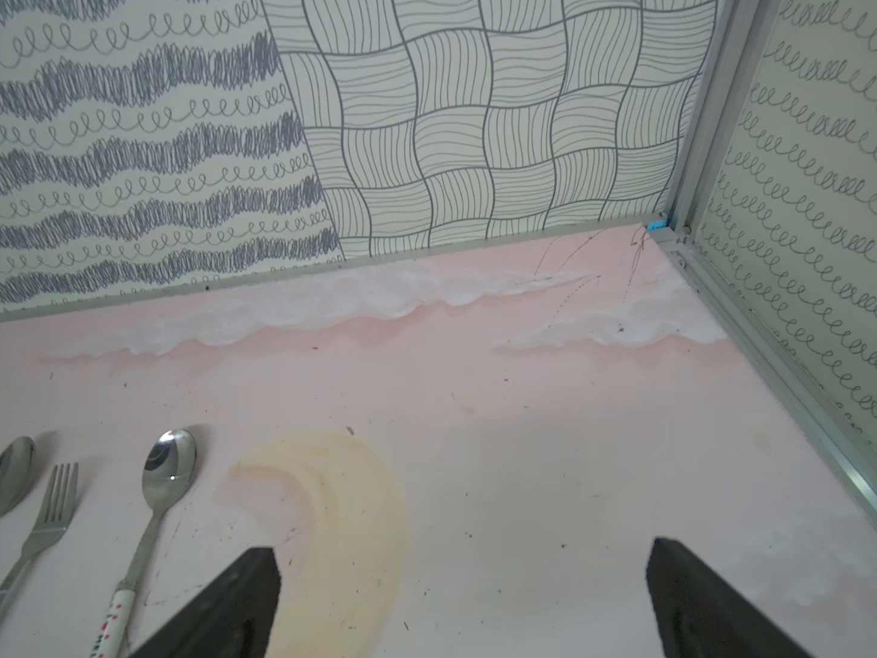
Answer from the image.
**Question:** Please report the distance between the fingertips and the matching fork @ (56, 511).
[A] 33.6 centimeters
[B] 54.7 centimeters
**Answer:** A

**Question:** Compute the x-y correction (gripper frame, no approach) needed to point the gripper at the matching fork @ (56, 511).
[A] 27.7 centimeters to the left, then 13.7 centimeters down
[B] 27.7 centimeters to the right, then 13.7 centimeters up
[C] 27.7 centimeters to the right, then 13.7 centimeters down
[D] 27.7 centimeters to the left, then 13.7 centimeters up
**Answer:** A

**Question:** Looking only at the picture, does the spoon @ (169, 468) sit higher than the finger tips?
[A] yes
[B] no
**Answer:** A

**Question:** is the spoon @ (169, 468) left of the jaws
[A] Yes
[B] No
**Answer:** A

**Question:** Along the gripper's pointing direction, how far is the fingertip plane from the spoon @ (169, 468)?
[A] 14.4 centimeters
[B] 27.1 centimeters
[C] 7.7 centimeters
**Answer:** A

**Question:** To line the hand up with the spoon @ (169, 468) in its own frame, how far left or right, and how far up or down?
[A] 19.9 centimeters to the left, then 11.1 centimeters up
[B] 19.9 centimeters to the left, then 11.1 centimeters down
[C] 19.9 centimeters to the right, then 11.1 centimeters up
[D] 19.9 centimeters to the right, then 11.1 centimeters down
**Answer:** B

